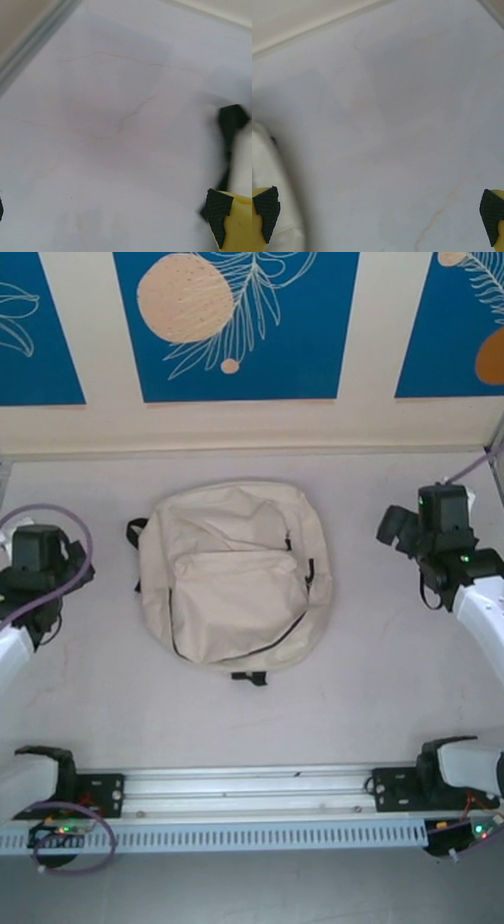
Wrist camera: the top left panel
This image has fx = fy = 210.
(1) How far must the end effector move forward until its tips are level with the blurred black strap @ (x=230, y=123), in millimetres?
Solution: In the pointing direction, the distance still to close between the jaws and the blurred black strap @ (x=230, y=123) is 184 millimetres.
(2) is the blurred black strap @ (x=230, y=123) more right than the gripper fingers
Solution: yes
